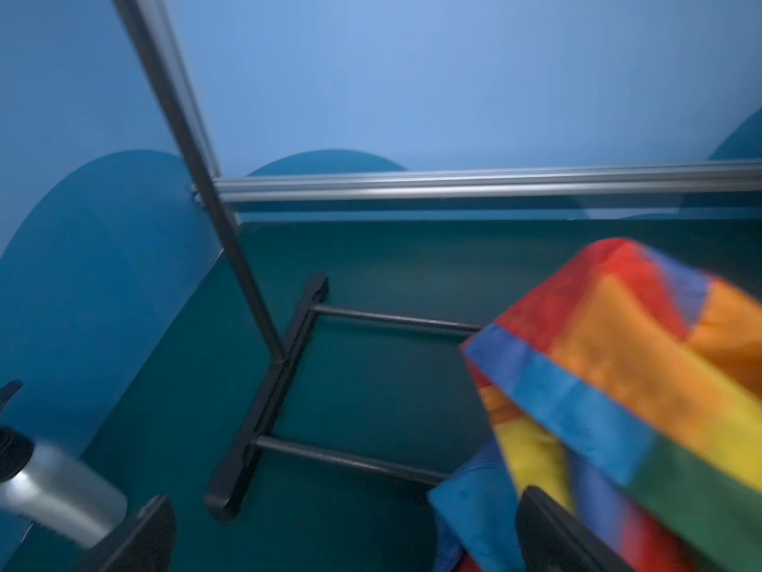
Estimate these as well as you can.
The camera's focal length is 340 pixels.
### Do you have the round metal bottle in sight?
yes

